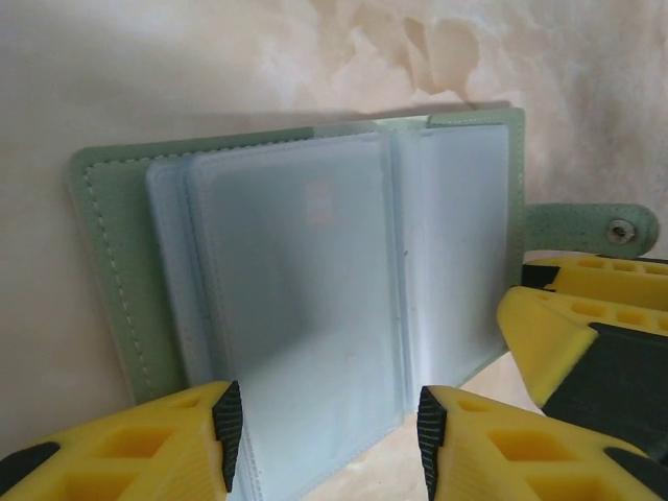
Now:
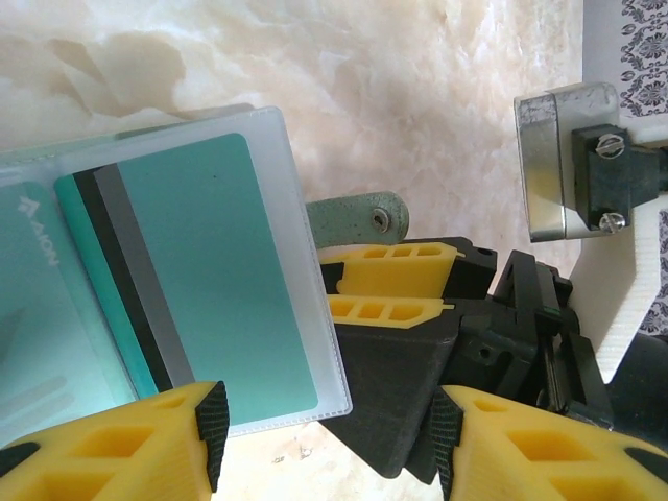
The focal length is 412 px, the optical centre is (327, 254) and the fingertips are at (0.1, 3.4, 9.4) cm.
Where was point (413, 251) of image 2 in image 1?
[638, 267]
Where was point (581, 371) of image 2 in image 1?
out of view
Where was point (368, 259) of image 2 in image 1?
[584, 268]
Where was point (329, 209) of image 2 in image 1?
[554, 213]
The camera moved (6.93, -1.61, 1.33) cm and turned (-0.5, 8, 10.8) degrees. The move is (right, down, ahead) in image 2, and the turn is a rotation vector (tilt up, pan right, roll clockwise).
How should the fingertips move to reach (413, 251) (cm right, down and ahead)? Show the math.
In image 1: (638, 267)
Lens distortion: small
Without the rotation = (638, 267) rotated by (0.5, -8, -10.8) degrees = (553, 214)
Parallax in x = 553 − 413 = 140 px
Pixels from centre = 553 − 327 = 226 px
Depth = (focal length × move right − pixels from centre × move ahead) / parallax = (412 × 6.93 − 226 × 1.33) / 140 = (2855.16 − 300.58) / 140 = 2554.58 / 140 = 18.2 cm
Right of the camera = (x − centre x) × depth / focal length = (413 − 327) × 18.2 / 412 = 3.8 cm
Down from the camera = (y − centre y) × depth / focal length = (251 − 254) × 18.2 / 412 = -0.1 cm
From the fingertips = (right, down, depth) − fingertips = (3.8, -0.1, 18.2) − (0.1, 3.4, 9.4) = (3.7, -3.5, 8.8) cm
If I closed now, would that point be between the fingertips? no
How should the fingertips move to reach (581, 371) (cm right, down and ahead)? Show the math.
In image 1: out of view, so can't triangulate
Depth ≈ 10.4 cm
Right of the camera = (x − centre x) × depth / focal length = (581 − 327) × 10.4 / 412 = 6.4 cm
Down from the camera = (y − centre y) × depth / focal length = (371 − 254) × 10.4 / 412 = 3.0 cm
From the fingertips = (right, down, depth) − fingertips = (6.4, 3.0, 10.4) − (0.1, 3.4, 9.4) = (6.3, -0.4, 1.0) cm
If I closed now, would that point be between the fingertips? no
